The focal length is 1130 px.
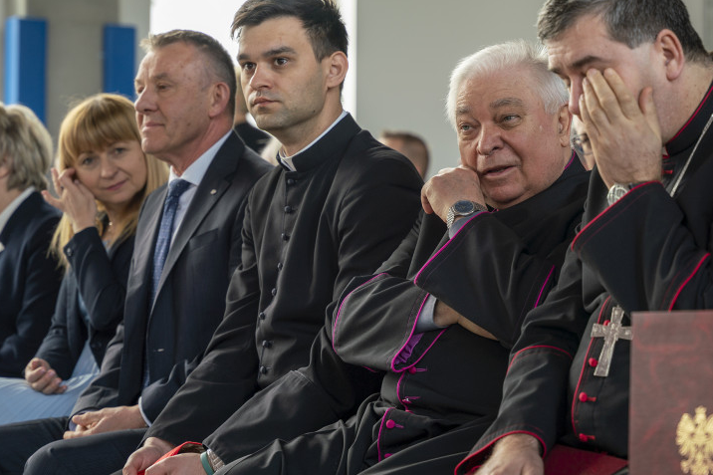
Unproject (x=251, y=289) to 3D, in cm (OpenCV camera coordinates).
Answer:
(-31, 15, 336)

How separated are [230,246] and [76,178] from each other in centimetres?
85

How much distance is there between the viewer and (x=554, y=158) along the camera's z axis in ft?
8.99

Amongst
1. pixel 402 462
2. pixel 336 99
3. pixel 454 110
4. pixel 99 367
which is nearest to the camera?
pixel 402 462

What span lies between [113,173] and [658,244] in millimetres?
2602

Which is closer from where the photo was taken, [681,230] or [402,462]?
[681,230]

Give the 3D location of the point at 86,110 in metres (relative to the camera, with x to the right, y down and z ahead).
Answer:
(-1.00, -0.47, 4.19)

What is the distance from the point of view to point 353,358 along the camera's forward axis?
8.71 ft

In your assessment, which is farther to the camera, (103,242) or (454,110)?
(103,242)

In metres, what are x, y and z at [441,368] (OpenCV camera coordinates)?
(0.19, 0.30, 2.53)

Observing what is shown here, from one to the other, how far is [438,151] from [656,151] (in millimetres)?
7207

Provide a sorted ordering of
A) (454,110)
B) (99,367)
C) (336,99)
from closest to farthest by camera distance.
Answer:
(454,110)
(336,99)
(99,367)

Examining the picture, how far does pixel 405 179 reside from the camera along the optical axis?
3.11m

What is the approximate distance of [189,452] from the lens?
2.97 metres

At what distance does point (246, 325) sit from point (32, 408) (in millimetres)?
1000

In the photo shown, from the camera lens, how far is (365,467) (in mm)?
2590

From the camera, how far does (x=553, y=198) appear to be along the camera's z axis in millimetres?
2716

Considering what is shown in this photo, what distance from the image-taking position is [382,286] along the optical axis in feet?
8.84

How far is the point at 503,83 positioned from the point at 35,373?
2.06 metres

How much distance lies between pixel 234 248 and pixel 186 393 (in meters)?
0.55

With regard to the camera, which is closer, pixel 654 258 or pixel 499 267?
pixel 654 258

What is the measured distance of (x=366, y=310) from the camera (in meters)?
2.67

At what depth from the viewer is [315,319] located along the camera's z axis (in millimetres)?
3099
